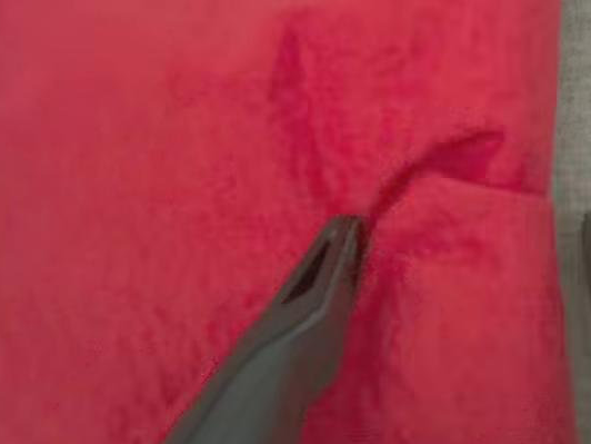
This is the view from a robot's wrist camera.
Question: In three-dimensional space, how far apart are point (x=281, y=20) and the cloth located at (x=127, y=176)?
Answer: 2 in

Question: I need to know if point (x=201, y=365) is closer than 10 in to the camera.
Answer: Yes

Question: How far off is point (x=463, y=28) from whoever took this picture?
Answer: 4 in

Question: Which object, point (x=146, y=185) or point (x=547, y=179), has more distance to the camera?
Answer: Point (x=146, y=185)

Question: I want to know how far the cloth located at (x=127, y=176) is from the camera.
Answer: 5 in

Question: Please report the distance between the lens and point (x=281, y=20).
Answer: 5 in

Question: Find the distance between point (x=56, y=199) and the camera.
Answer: 6 in

